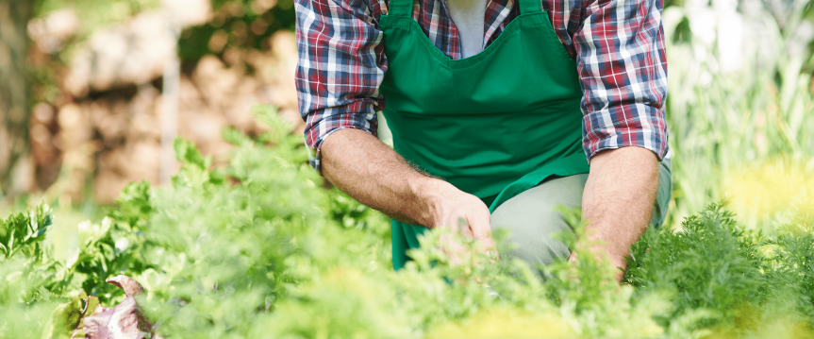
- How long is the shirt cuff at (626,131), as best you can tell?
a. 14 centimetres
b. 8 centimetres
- a
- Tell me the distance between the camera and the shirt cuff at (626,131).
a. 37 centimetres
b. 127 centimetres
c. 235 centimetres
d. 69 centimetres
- b
